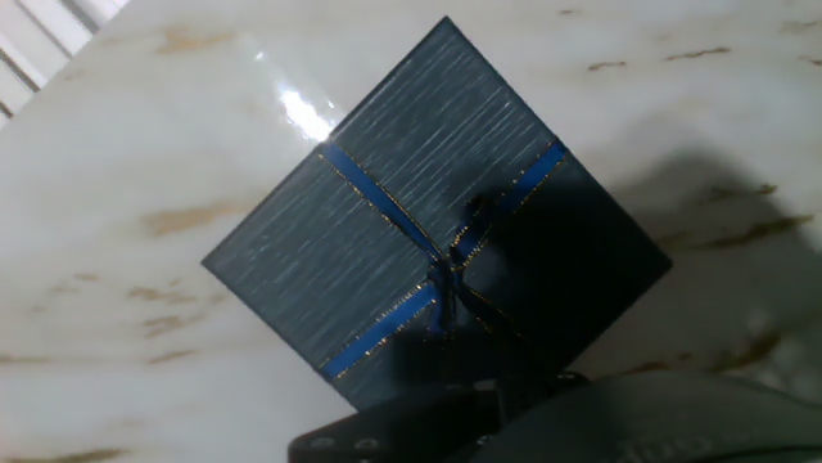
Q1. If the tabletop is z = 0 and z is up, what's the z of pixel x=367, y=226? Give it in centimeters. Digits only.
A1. 7.4

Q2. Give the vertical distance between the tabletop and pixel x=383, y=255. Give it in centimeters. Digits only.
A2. 7.4

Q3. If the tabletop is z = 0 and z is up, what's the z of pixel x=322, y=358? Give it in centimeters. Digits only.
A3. 7.5

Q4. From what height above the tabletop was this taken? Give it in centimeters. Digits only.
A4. 33.0

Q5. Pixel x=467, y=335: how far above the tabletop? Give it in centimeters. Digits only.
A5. 7.5

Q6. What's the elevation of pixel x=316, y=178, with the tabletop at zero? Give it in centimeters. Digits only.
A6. 7.6

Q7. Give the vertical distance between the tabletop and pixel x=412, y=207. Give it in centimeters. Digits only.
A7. 7.5

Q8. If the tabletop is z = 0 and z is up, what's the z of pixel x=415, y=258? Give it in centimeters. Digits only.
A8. 7.4

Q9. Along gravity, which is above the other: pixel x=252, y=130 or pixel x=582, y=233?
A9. pixel x=582, y=233

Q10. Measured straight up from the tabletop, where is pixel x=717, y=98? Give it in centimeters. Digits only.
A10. 0.0

